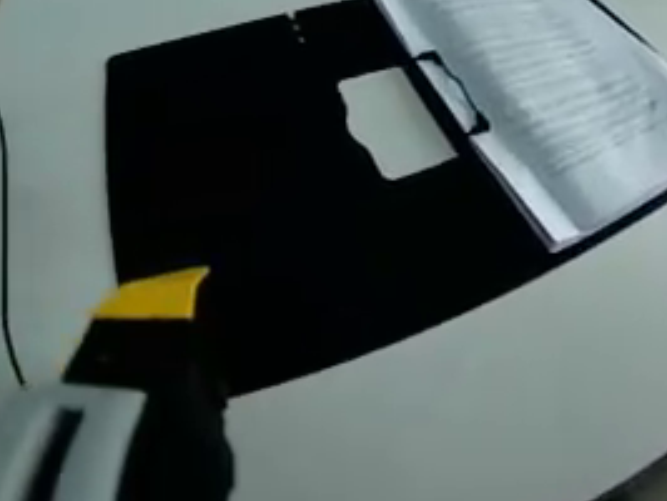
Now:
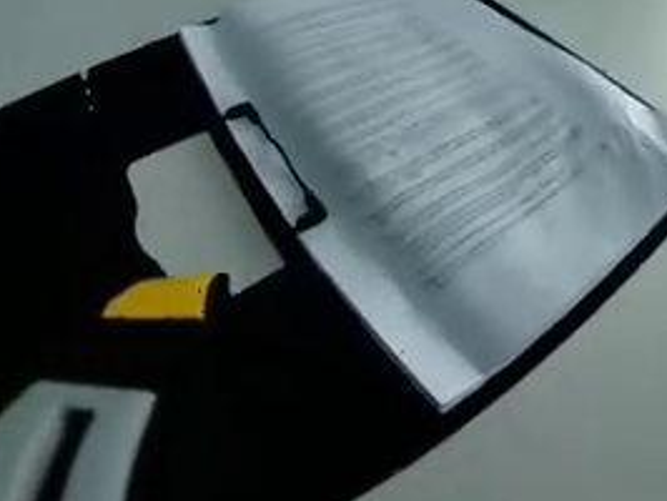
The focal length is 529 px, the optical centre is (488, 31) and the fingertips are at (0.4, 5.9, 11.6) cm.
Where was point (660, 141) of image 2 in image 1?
out of view
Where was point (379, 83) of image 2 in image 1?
[527, 50]
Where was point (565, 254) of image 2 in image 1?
[638, 173]
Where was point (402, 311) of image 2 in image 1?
[535, 188]
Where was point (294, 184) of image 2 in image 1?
[468, 106]
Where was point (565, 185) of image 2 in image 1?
[643, 132]
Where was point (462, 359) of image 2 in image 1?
[569, 221]
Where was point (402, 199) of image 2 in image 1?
[540, 122]
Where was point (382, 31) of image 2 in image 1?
[528, 16]
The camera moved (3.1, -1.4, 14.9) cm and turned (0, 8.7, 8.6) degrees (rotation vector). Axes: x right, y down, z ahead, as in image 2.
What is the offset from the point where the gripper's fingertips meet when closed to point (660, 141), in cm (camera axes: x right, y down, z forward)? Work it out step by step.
In image 1: out of view, so can't triangulate
Depth by eye ~ 28.9 cm
Right of the camera ~ 9.9 cm
Down from the camera ~ 6.3 cm
From the fingertips = (right, down, depth) - fingertips = (9.9, 6.3, 28.9) - (0.4, 5.9, 11.6) = (9.5, 0.4, 17.3) cm
If I closed now, would that point be between the fingertips? no
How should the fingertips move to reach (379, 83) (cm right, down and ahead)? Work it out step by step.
In image 1: (527, 50)
Lens distortion: small
Corrected for the turn = (527, 50) rotated by (0, -8.7, -8.6) degrees = (449, 50)
Disparity in x = 449 - 379 = 70 px
Pixels from centre = 449 - 488 = -39 px
Depth = (focal length * move right - pixels from centre * move ahead) / disparity = (529 * 3.1 - (-39) * 14.9) / 70 = (1639.9 - (-581.1)) / 70 = 2221 / 70 = 31.7 cm
Right of the camera = (x - centre x) * depth / focal length = (379 - 488) * 31.7 / 529 = -6.5 cm
Down from the camera = (y - centre y) * depth / focal length = (83 - 31) * 31.7 / 529 = 3.1 cm
From the fingertips = (right, down, depth) - fingertips = (-6.5, 3.1, 31.7) - (0.4, 5.9, 11.6) = (-6.9, -2.8, 20.1) cm
If I closed now, would that point be between the fingertips? no
